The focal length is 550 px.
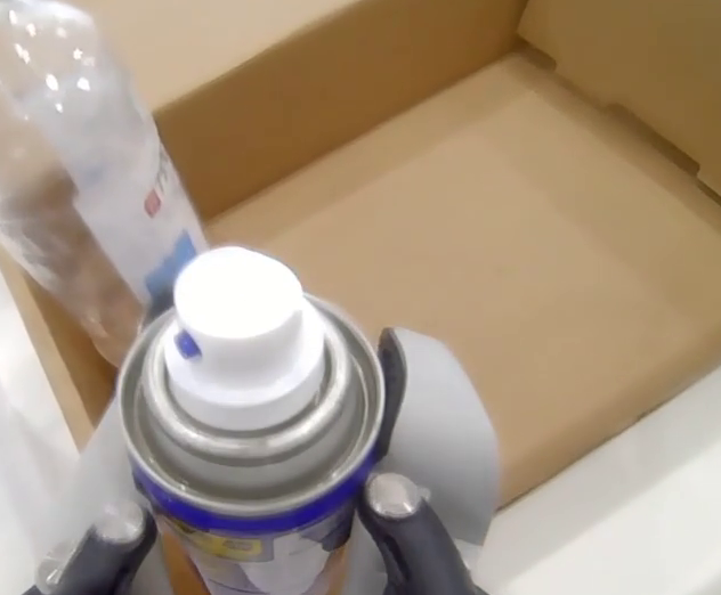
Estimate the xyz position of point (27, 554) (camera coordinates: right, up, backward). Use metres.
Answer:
(-0.141, -0.108, -0.200)

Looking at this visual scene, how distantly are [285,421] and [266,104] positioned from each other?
24.2cm

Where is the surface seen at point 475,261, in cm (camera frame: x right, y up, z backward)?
(5.2, 1.6, -27.6)

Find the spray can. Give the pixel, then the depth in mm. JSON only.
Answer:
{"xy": [251, 447], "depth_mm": 69}

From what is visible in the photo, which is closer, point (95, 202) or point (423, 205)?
point (95, 202)

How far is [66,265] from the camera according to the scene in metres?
0.168

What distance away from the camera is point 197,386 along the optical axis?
6.7 centimetres

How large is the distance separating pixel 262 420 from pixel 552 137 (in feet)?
0.951

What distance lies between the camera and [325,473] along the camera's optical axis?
7.4 cm

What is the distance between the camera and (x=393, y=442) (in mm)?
84

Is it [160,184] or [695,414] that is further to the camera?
[695,414]

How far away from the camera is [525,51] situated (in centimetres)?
35.7

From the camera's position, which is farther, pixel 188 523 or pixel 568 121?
pixel 568 121

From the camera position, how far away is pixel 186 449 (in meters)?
0.070

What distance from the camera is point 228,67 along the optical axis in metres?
0.263

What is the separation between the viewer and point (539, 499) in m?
0.216

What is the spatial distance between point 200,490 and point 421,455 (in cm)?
3.3
